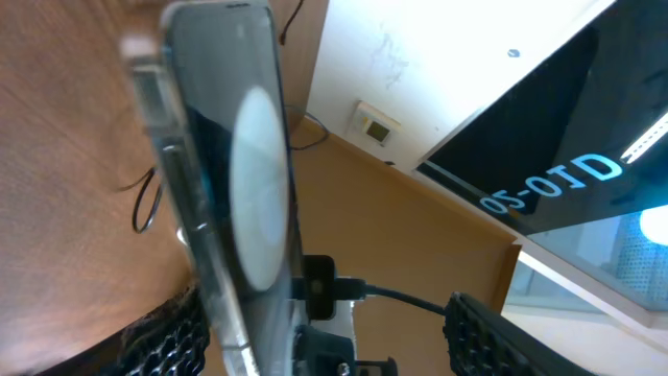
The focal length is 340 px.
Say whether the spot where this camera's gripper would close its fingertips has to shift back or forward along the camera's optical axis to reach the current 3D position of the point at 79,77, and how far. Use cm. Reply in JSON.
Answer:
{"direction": "forward", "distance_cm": 14.1}

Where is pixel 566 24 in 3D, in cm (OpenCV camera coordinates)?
(33.0, -23.4, 47.8)

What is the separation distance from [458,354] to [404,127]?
819 mm

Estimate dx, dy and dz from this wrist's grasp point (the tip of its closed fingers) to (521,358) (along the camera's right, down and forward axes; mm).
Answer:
(38, 0, -29)

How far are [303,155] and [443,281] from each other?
556mm

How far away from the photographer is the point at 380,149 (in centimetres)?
103.5

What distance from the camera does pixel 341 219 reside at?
0.983 m

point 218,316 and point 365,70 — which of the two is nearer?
point 218,316

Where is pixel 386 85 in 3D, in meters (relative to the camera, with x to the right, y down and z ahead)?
(0.118, -0.237, 0.775)

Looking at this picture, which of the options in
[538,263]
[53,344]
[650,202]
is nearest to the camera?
[53,344]

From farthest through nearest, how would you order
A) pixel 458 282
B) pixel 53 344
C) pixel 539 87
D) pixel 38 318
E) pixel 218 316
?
pixel 458 282, pixel 539 87, pixel 53 344, pixel 38 318, pixel 218 316

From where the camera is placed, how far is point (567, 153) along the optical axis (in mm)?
724

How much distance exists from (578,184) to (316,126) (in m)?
0.723

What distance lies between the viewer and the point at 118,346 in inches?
2.44

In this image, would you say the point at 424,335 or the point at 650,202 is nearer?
the point at 650,202

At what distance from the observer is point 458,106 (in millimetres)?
717

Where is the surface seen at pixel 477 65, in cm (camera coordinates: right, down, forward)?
(25.7, -22.3, 60.9)

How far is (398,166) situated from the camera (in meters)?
1.064

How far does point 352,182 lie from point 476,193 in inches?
14.96

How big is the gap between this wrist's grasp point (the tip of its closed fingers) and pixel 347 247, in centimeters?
87.2

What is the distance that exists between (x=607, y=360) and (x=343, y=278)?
1809 mm

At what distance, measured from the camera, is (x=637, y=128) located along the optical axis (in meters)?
0.600

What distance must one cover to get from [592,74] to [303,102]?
0.647 m

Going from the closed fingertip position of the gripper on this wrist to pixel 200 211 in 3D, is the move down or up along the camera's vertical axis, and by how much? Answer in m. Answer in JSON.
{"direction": "up", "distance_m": 0.030}

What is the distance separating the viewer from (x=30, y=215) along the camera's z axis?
0.265 m

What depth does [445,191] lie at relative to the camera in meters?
1.099

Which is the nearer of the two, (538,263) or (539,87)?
(539,87)
